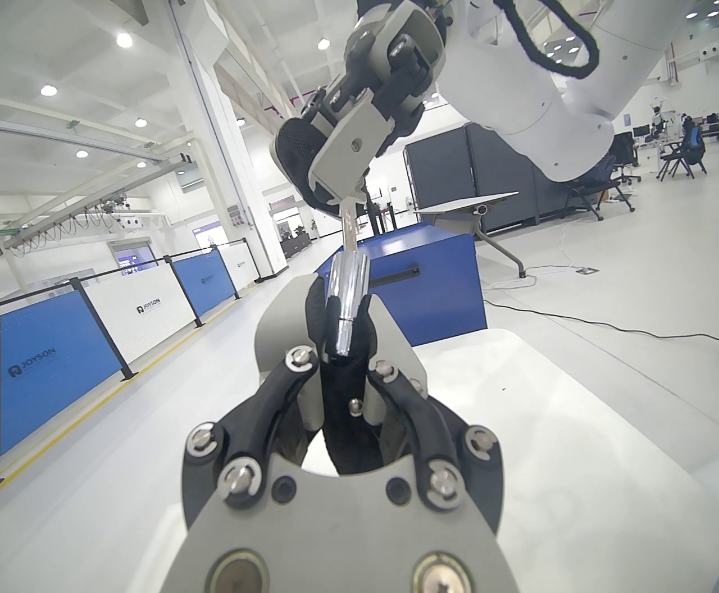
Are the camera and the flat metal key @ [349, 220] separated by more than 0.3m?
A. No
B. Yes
A. No
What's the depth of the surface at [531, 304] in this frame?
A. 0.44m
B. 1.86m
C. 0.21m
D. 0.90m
B. 1.86m
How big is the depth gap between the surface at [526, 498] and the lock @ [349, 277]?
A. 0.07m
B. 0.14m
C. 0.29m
B. 0.14m
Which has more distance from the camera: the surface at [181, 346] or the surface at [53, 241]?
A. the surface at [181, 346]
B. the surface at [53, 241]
B. the surface at [53, 241]
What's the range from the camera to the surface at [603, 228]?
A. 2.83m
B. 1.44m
A. 2.83m
